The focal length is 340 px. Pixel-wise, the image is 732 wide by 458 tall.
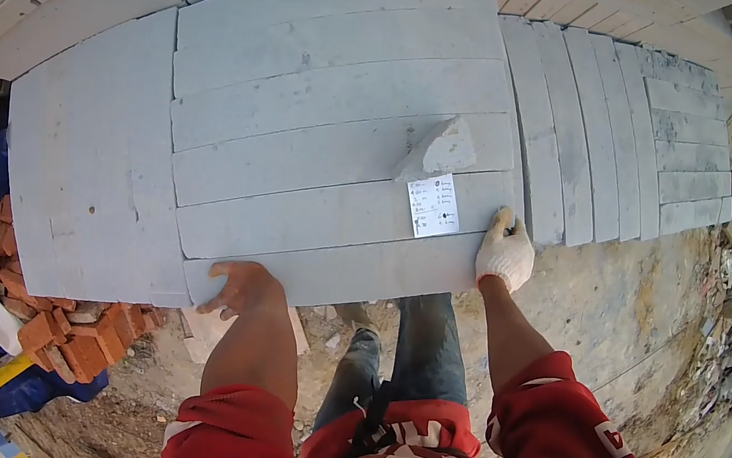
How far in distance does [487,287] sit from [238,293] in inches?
16.23

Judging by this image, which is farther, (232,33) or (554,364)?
(232,33)

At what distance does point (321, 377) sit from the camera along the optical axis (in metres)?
1.46

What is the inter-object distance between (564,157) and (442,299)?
478 mm

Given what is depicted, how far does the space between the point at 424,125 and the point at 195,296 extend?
0.52 meters

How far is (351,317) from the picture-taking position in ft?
4.41

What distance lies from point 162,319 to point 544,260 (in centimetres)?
186.3

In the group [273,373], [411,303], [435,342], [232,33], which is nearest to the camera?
[273,373]

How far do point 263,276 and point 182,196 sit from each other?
0.700ft

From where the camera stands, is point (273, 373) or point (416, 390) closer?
point (273, 373)

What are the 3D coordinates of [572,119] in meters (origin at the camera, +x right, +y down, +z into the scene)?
(0.542, -0.282, 0.724)

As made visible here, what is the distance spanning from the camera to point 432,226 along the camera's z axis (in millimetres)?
549

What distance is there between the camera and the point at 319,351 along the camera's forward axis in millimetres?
1433

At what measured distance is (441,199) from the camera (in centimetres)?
54.3

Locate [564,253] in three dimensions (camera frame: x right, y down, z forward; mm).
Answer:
(909, 108, 1348)

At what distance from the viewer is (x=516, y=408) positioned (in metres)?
0.26

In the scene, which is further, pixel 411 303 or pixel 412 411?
pixel 411 303

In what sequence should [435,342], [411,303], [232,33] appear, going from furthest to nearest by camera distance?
[411,303]
[435,342]
[232,33]

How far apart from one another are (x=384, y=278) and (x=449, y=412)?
26.3 cm

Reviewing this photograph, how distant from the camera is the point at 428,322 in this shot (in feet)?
2.21

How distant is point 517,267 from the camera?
52.5 centimetres

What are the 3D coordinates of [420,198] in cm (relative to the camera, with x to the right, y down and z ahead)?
(9.0, -5.0, 54.4)

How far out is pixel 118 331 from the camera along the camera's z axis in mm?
1187
